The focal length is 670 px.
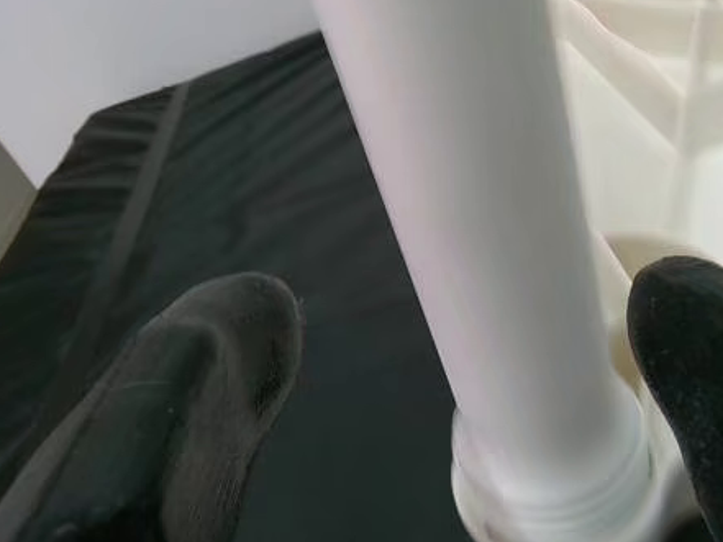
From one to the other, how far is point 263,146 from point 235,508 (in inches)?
15.87

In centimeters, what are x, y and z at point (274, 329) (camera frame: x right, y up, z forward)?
(-1.2, -0.8, 9.6)

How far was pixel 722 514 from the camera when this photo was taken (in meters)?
0.073

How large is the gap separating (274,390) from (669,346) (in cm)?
5.4

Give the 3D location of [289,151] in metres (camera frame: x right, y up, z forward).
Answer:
(-0.047, 0.078, 0.437)

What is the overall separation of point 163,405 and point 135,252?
36.0 cm

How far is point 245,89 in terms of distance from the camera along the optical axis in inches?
22.16

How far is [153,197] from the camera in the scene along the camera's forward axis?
1.512ft

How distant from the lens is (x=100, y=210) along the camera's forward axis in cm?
47.7

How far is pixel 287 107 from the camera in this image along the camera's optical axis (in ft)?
1.646

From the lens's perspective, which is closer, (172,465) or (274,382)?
(172,465)

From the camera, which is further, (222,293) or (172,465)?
(222,293)

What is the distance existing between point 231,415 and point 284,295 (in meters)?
0.031

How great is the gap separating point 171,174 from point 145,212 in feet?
0.153

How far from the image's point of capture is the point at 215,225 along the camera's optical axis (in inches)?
15.55

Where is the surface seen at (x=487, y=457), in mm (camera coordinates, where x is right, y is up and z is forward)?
(26, -39, 138)

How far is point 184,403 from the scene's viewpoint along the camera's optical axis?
6.8 cm

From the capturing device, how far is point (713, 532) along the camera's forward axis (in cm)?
7.5

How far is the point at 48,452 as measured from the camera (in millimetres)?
63
